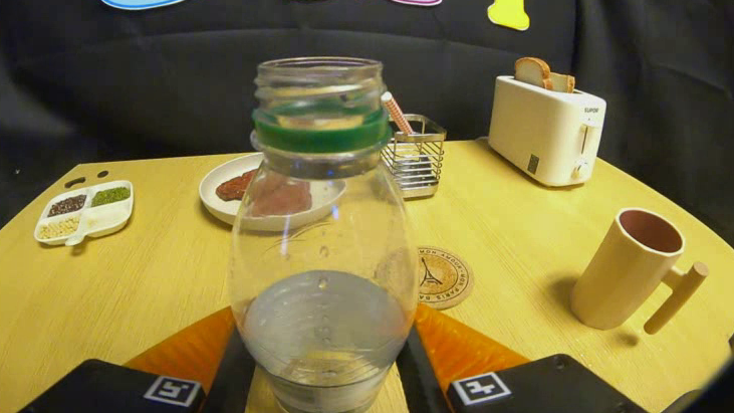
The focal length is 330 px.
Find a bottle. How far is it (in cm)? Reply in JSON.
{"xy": [319, 264], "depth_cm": 7.9}
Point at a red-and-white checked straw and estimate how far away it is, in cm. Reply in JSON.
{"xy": [405, 124], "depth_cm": 36.3}
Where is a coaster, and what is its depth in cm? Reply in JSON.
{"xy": [445, 274], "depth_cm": 27.8}
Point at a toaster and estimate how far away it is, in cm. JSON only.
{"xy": [547, 124], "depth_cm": 43.1}
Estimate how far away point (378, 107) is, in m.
0.08
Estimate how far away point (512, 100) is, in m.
0.52
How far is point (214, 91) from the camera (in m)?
0.57
